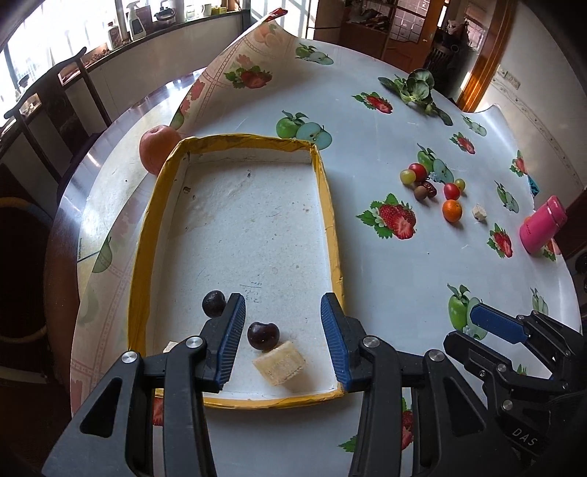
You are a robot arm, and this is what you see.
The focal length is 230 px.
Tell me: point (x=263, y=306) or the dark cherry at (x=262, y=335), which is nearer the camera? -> The dark cherry at (x=262, y=335).
